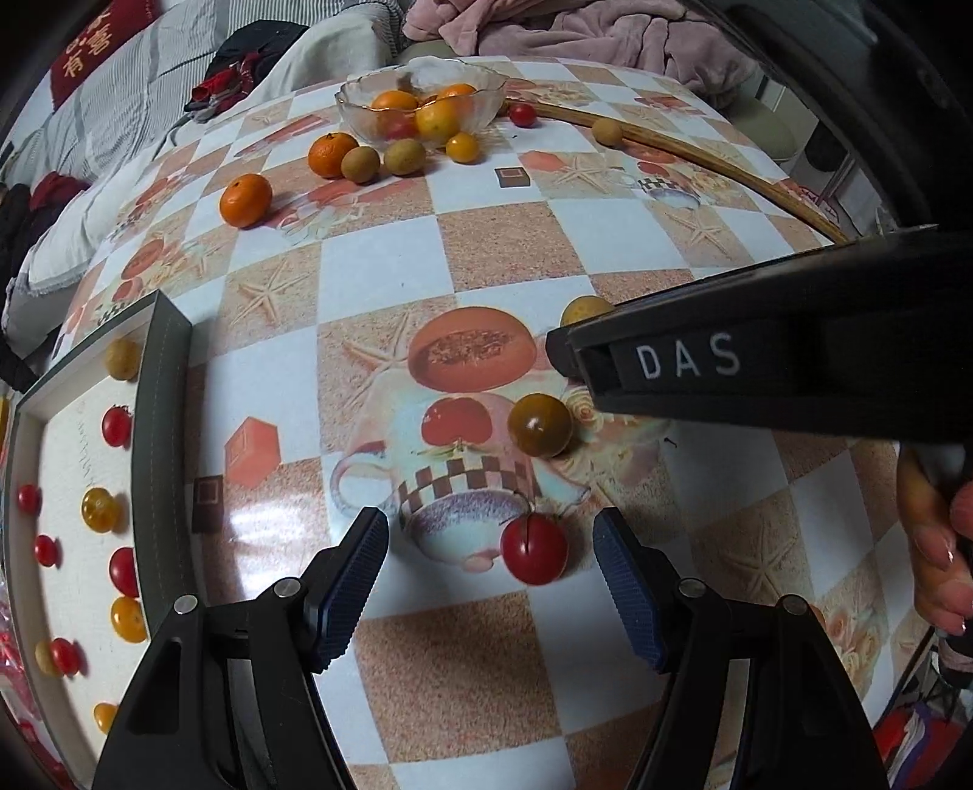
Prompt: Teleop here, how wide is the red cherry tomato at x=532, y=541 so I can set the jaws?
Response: 2 cm.

